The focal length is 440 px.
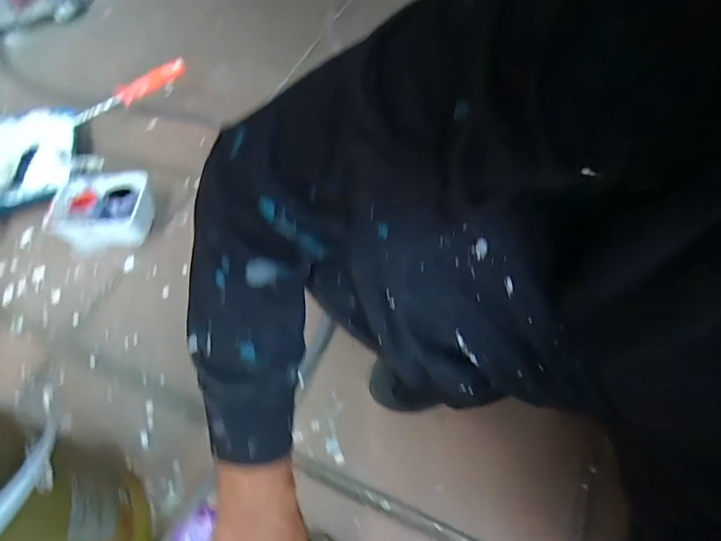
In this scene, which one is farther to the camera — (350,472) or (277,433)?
(350,472)

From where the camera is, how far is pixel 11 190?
2.830 feet

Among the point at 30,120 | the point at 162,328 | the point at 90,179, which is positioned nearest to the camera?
the point at 162,328

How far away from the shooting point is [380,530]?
1.840 ft

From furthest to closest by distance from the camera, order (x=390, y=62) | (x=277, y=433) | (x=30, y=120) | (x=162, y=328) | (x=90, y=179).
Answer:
(x=30, y=120)
(x=90, y=179)
(x=162, y=328)
(x=277, y=433)
(x=390, y=62)

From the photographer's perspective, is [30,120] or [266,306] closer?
[266,306]

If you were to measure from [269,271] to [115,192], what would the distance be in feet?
2.324

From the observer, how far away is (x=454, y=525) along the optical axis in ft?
1.835

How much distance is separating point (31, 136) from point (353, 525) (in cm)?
102.4

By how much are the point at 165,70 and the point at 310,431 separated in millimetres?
823

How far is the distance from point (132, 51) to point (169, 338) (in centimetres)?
92.7

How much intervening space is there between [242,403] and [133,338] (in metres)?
0.514

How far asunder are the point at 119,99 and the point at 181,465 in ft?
2.594

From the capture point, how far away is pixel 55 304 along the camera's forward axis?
0.780 meters

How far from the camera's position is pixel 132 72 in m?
1.237

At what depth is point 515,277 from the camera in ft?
0.937

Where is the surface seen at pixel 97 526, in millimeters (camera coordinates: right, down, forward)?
(-270, 263, 455)

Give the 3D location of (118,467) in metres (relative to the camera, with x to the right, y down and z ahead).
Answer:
(-0.325, 0.264, 0.594)

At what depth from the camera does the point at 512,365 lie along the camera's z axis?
308 mm

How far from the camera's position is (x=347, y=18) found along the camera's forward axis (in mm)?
1127

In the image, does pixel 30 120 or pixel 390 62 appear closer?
pixel 390 62

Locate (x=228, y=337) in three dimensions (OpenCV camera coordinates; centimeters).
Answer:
(-8.7, 4.4, 29.3)

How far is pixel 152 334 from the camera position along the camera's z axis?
2.420 ft
